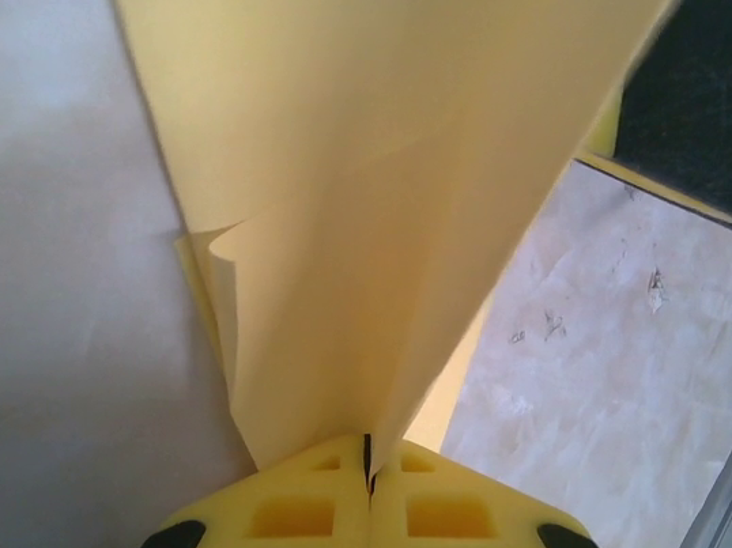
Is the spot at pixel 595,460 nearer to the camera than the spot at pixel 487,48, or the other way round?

spot at pixel 487,48

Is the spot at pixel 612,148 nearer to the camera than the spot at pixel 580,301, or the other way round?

spot at pixel 612,148

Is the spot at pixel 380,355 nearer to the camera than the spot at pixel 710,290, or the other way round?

spot at pixel 380,355

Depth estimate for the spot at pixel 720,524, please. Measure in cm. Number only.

23.3

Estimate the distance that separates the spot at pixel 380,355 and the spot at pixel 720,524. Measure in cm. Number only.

23.1

